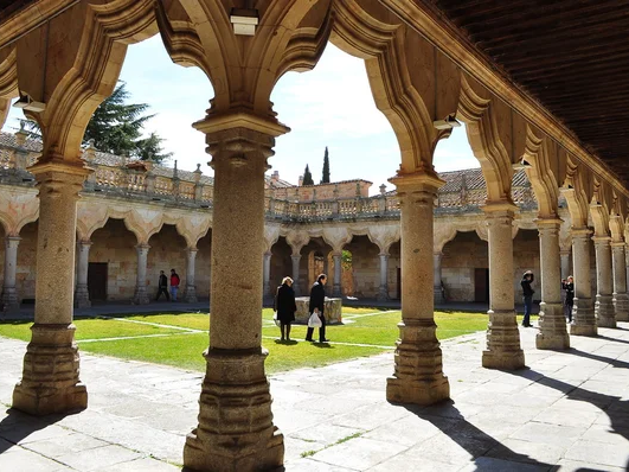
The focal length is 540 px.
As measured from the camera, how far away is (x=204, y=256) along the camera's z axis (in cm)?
2809

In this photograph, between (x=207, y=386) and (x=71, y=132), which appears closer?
(x=207, y=386)

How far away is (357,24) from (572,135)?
7035mm

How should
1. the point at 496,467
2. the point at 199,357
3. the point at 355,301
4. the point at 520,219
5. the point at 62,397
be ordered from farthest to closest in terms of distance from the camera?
the point at 355,301 → the point at 520,219 → the point at 199,357 → the point at 62,397 → the point at 496,467

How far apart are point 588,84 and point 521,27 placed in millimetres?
2389

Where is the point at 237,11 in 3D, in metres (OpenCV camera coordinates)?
(-0.55, -1.62, 3.87)

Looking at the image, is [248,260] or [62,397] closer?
[248,260]

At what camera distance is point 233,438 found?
12.3 feet

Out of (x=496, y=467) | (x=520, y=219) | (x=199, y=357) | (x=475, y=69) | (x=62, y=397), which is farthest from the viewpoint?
(x=520, y=219)

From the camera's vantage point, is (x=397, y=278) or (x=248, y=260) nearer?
(x=248, y=260)

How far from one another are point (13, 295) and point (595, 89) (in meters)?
18.4

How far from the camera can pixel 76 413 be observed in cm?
556

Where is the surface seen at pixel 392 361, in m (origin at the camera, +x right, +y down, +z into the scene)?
(1.32, 2.11, 9.00)

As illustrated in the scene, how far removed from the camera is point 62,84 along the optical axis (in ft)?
19.4

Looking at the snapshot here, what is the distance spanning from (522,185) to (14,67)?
2078 centimetres

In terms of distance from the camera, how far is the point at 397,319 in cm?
1742

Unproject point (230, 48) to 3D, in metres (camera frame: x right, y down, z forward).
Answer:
(-0.64, -1.44, 4.11)

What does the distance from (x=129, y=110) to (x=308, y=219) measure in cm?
1605

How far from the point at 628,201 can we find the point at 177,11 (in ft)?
56.0

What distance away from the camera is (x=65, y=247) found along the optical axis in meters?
6.04

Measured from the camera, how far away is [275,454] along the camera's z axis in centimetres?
392

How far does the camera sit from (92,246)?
23931 mm

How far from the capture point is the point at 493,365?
8275mm
